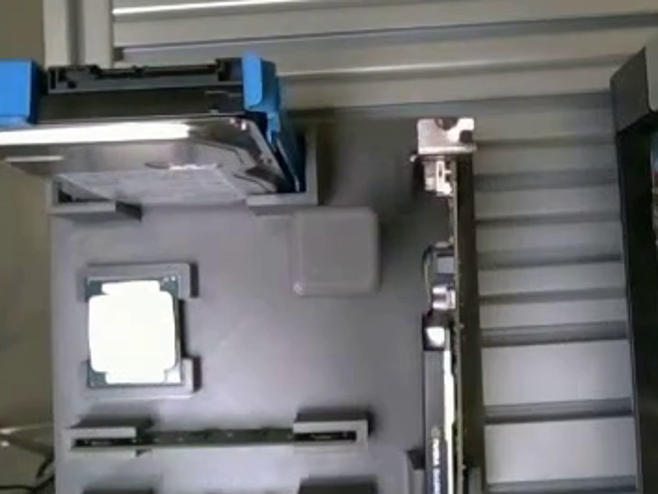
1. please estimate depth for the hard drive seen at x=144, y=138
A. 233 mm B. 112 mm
A
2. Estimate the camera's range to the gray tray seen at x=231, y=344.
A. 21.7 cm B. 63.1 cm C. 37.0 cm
C
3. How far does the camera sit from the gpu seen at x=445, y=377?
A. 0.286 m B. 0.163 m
A
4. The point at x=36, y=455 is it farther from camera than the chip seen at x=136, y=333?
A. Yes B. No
A
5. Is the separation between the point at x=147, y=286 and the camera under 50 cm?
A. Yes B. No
A
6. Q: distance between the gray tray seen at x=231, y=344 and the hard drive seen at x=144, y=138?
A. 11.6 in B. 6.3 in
B
